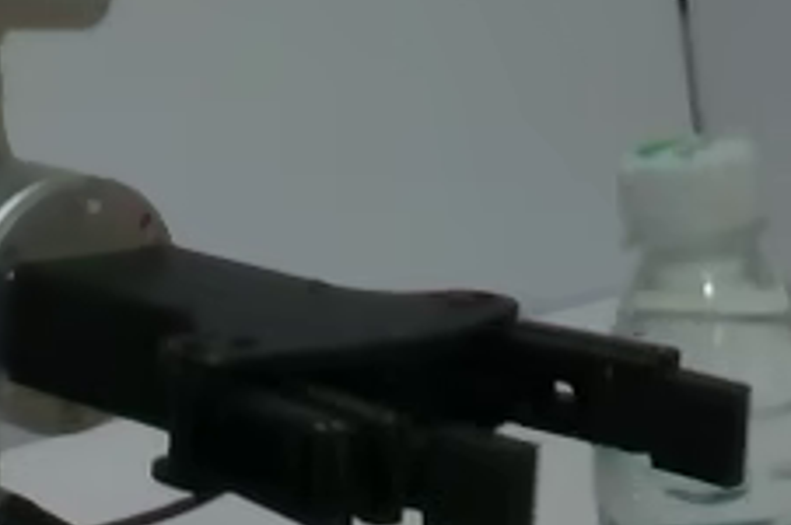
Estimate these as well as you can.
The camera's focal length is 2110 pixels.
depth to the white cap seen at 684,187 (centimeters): 47.1
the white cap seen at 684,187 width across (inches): 1.2
